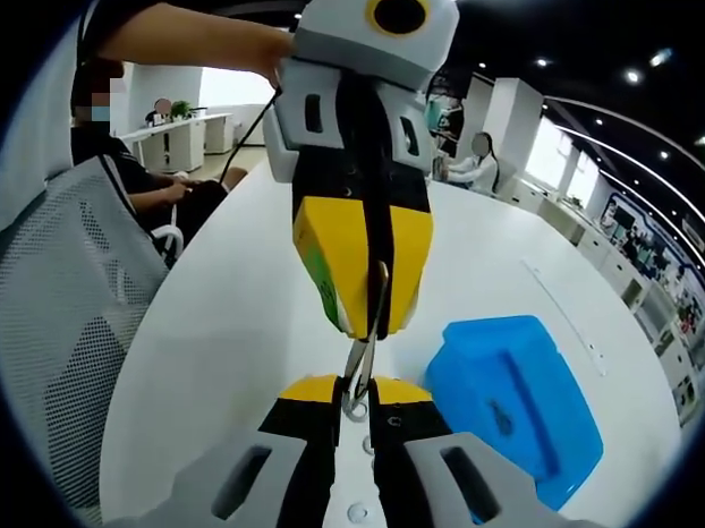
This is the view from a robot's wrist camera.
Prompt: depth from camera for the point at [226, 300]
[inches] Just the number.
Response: 7.9

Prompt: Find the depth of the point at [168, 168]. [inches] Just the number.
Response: 97.3

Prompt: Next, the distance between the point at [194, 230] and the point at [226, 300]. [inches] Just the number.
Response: 22.7

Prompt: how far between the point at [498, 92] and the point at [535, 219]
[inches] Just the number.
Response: 159.4

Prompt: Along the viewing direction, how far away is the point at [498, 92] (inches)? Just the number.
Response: 113.8

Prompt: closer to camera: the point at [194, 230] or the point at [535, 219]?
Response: point at [194, 230]

